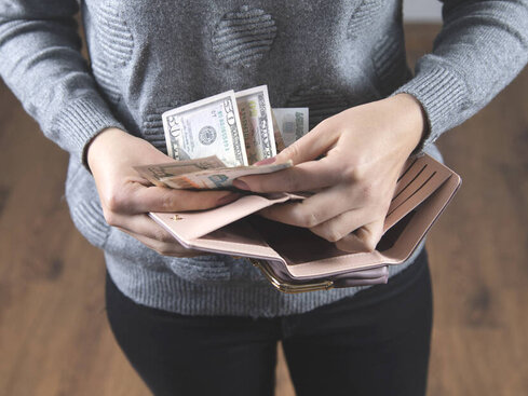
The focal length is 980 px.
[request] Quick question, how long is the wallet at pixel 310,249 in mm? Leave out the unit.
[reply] 205
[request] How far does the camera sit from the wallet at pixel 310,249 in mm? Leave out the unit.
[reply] 818
